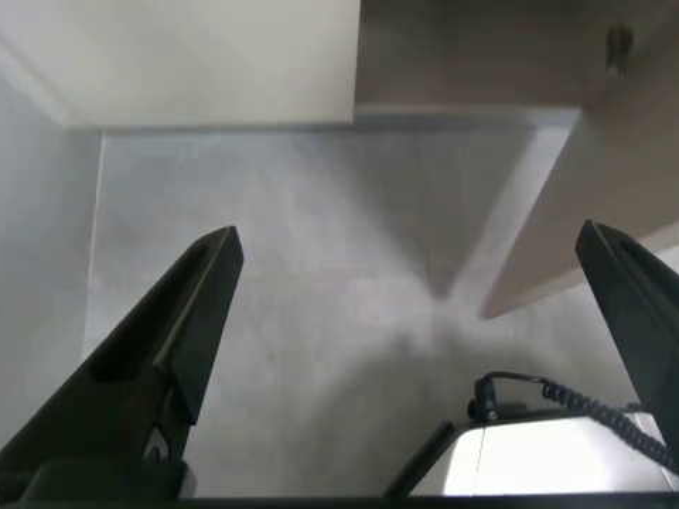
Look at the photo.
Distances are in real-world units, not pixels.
Can you estimate how far the spot at 326,296 is from the spot at 463,116?
39.8 centimetres.
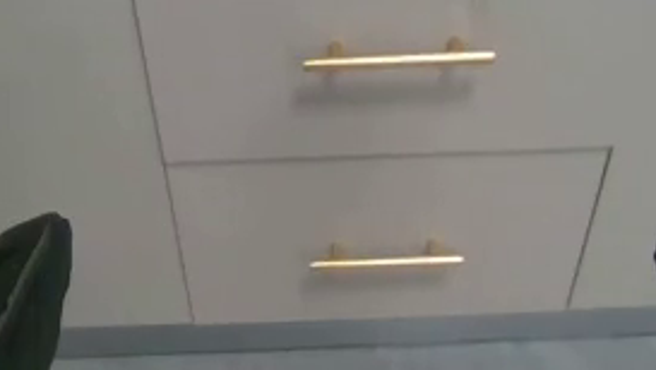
Can you estimate how far the spot at 503,361 is from the spot at 94,61?
56.0 centimetres.
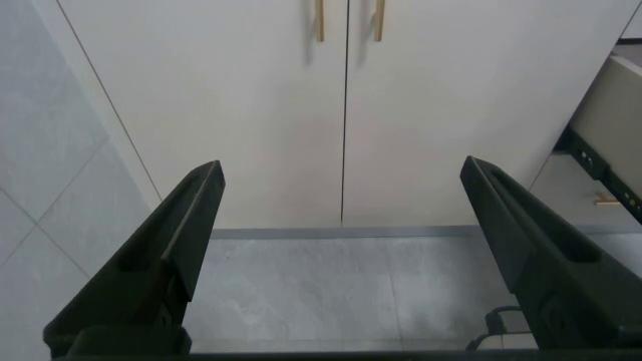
Can you estimate how far the spot at 357,259 is from the spot at 294,284?
17.4 centimetres.
